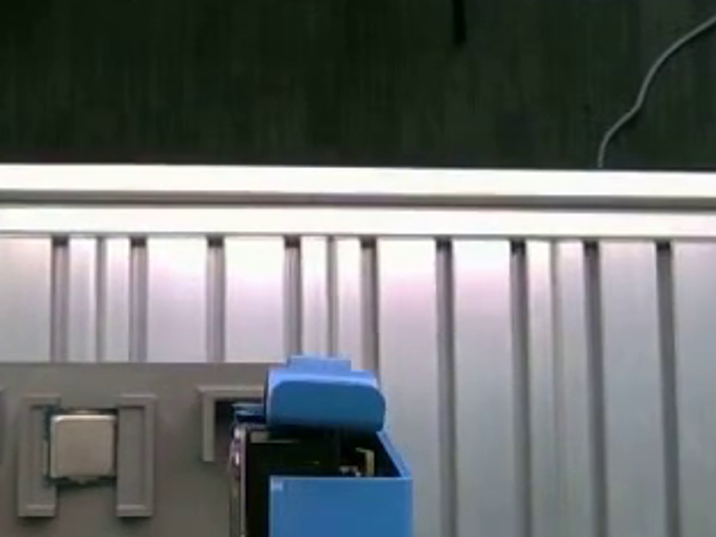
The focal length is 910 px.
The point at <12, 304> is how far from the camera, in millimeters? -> 442 mm
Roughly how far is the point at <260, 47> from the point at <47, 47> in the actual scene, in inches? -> 12.1 in
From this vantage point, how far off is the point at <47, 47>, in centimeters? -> 129.1 cm
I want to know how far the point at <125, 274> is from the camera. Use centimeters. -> 45.5 cm
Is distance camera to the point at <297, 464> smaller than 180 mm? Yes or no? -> yes
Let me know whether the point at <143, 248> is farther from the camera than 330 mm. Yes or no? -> yes
